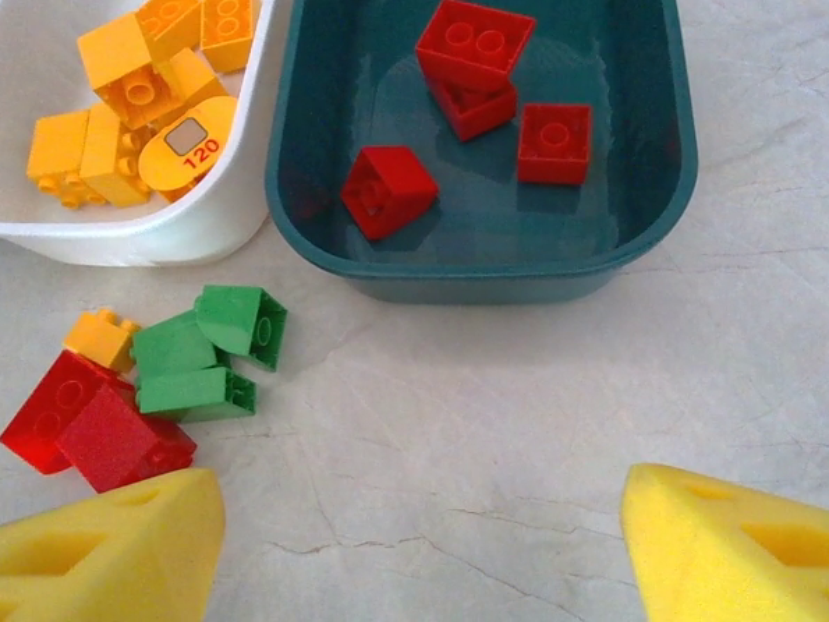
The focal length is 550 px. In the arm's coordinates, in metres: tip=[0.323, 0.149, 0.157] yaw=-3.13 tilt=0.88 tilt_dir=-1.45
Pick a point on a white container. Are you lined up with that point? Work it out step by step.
White container: pixel (138, 237)
Where the gripper would land if lowered vertically: (466, 517)
Error right in the image ≈ -0.136 m
Error up in the image ≈ 0.113 m
Image right, in the arm's axes = (cos(yaw), sin(yaw)) = (cos(-3.13), sin(-3.13)) = (-1.000, -0.012)
Image up, in the arm's axes = (-sin(yaw), cos(yaw)) = (0.012, -1.000)
Move = error right * image right + error up * image up = -0.136 * (-1.000, -0.012) + 0.113 * (0.012, -1.000) = (0.137, -0.111) m
Goal = tip + move = (0.323, 0.149) + (0.137, -0.111) = (0.460, 0.038) m
Distance to move = sqrt(0.137^2 + (-0.111)^2) = 0.176 m
Lined up (within 0.02 m)? 0.176 >= 0.02, so no
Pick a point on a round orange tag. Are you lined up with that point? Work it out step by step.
Round orange tag: pixel (187, 140)
Where the gripper would land if lowered vertically: (466, 517)
Error right in the image ≈ -0.130 m
Error up in the image ≈ 0.176 m
Image right, in the arm's axes = (cos(yaw), sin(yaw)) = (cos(-3.13), sin(-3.13)) = (-1.000, -0.012)
Image up, in the arm's axes = (-sin(yaw), cos(yaw)) = (0.012, -1.000)
Move = error right * image right + error up * image up = -0.130 * (-1.000, -0.012) + 0.176 * (0.012, -1.000) = (0.132, -0.174) m
Goal = tip + move = (0.323, 0.149) + (0.132, -0.174) = (0.455, -0.025) m
Distance to move = sqrt(0.132^2 + (-0.174)^2) = 0.218 m
Lined up (within 0.02 m)? 0.218 >= 0.02, so no
